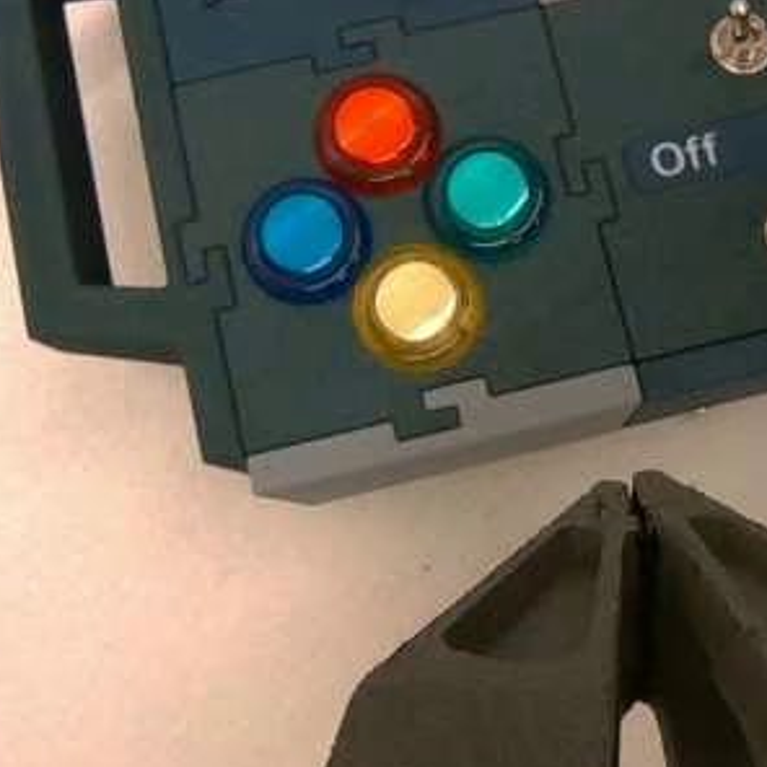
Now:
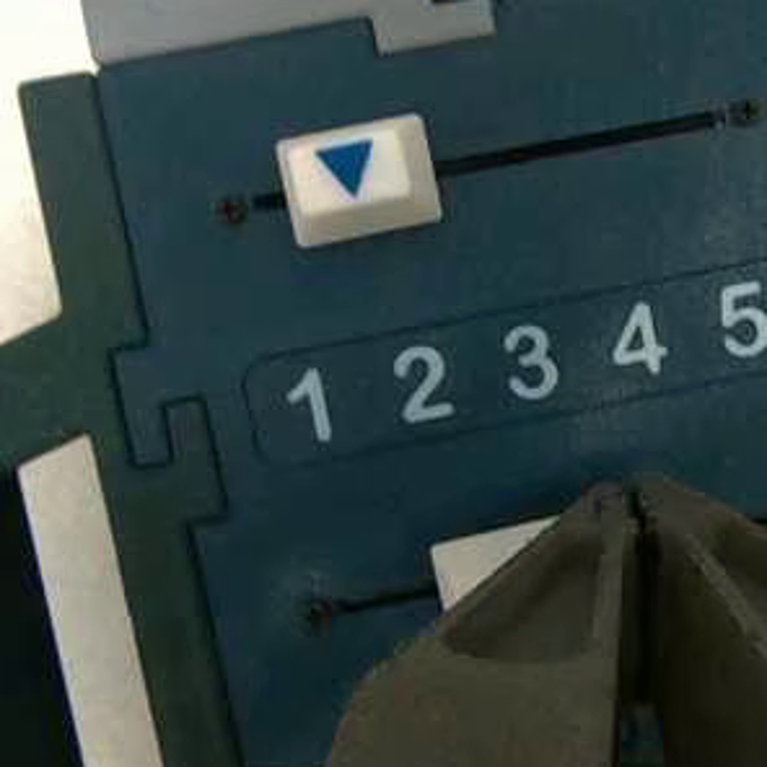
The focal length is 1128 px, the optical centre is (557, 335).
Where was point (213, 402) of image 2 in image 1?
out of view
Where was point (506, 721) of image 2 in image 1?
on the gripper
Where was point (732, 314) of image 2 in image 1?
out of view
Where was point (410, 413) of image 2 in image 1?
out of view
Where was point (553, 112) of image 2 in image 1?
out of view
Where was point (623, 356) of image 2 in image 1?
out of view
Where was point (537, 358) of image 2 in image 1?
out of view
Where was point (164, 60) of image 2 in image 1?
out of view
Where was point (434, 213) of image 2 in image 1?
out of view
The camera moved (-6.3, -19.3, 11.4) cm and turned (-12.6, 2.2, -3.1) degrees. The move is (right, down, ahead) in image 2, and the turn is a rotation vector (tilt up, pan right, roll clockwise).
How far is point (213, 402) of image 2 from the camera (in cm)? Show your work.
Same point in image 1: out of view, so can't triangulate
Estimated depth ≈ 14.9 cm
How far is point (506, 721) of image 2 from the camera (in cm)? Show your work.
Same point in image 1: it moves with the camera, so can't triangulate
Estimated depth ≈ 7.7 cm
